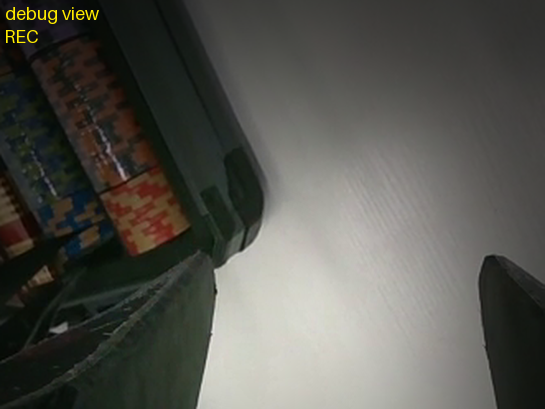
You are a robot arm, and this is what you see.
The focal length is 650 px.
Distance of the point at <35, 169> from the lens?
33.7 centimeters

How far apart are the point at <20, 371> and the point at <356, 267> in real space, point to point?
26.2 centimeters

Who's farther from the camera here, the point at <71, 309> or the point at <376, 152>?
the point at <71, 309>

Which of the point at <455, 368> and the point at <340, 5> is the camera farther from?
the point at <455, 368>

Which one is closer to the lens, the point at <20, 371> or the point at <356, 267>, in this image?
the point at <20, 371>

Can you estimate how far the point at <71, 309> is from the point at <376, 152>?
19.0 centimeters

